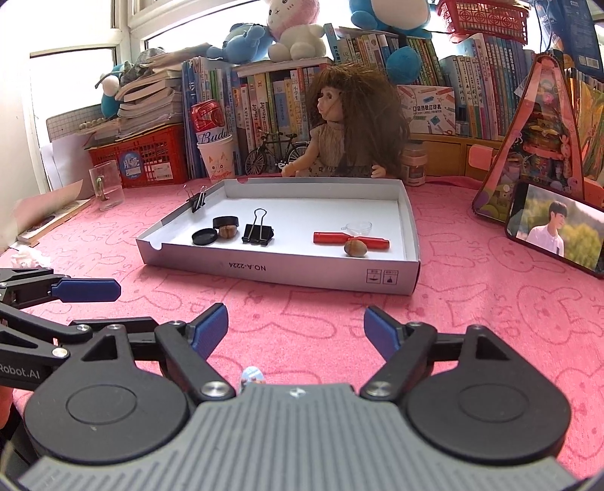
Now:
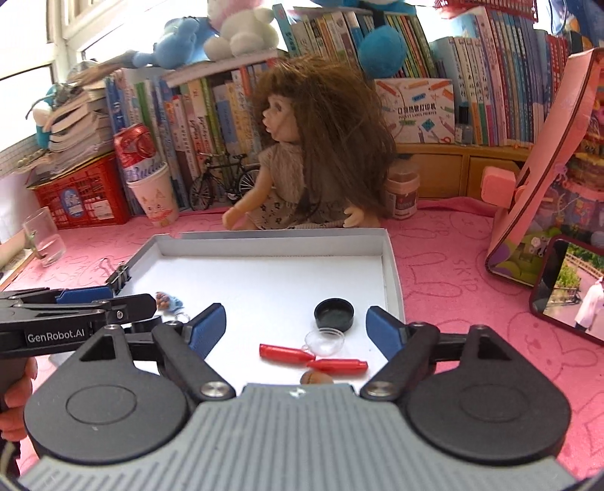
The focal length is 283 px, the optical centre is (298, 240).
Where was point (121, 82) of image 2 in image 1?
[197, 67]
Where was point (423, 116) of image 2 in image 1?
[431, 114]
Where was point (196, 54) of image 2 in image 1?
[259, 55]
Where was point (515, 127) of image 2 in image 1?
[505, 127]
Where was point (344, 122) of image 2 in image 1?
[374, 107]
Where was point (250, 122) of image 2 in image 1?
[301, 110]
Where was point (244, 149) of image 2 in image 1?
[294, 131]
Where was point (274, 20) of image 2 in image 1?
[324, 35]
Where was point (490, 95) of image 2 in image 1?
[483, 100]
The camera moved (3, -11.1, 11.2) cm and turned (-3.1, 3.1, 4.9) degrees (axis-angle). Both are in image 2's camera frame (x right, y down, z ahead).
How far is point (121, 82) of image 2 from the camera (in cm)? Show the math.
Same point in image 1: (197, 67)
Lens distortion: too large to triangulate
Estimated depth ≈ 37.6 cm
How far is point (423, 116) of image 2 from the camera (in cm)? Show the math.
Same point in image 1: (431, 114)
Lens distortion: too large to triangulate
Estimated depth ≈ 34.7 cm
